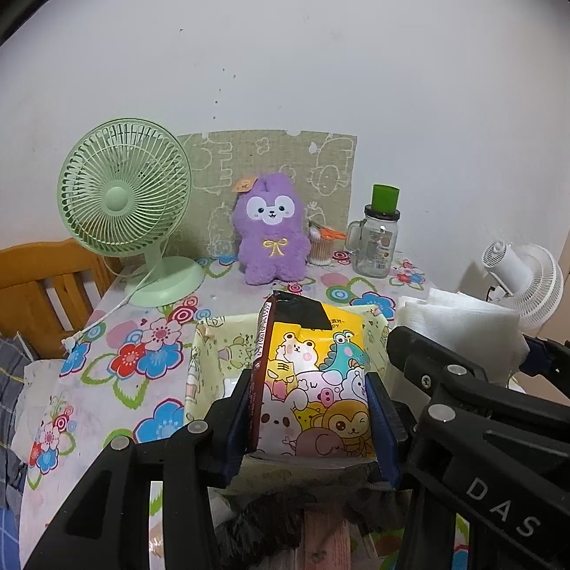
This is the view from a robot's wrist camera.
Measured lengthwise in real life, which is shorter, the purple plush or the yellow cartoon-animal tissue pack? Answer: yellow cartoon-animal tissue pack
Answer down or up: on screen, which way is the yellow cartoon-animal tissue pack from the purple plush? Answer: down
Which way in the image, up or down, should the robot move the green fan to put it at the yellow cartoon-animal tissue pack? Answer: down
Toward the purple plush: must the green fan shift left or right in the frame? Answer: right
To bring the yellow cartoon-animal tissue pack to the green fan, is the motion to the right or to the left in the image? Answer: left
